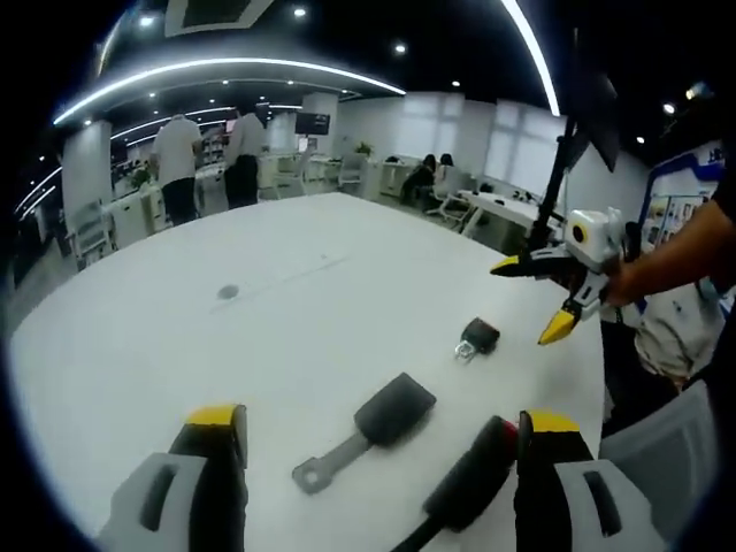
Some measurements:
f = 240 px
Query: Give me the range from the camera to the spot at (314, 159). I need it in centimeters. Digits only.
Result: 333.3
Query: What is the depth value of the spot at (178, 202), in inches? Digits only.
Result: 65.9
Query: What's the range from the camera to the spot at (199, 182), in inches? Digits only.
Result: 84.6
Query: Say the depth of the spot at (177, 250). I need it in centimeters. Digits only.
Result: 48.5
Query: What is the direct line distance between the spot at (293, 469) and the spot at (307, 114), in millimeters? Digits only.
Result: 4078
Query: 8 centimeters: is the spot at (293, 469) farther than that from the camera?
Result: yes
